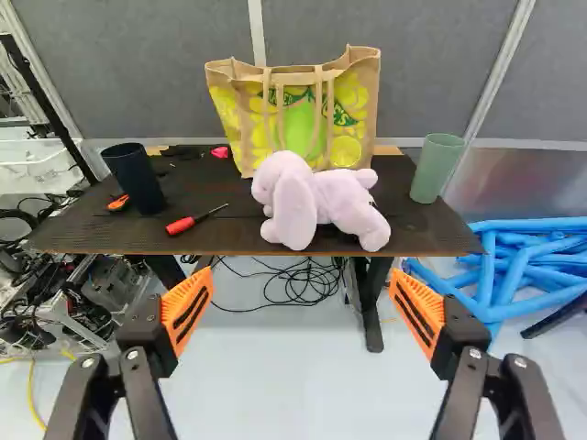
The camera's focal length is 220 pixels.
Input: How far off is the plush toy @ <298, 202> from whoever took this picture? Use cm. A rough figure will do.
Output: 41 cm
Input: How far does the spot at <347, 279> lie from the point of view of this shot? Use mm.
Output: 1160 mm
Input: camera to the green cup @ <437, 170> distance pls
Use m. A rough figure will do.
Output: 0.54 m
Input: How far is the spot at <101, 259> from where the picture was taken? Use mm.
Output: 831 mm
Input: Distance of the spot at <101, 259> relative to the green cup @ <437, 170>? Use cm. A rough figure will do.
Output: 117 cm
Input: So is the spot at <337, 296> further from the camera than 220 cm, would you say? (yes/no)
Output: no
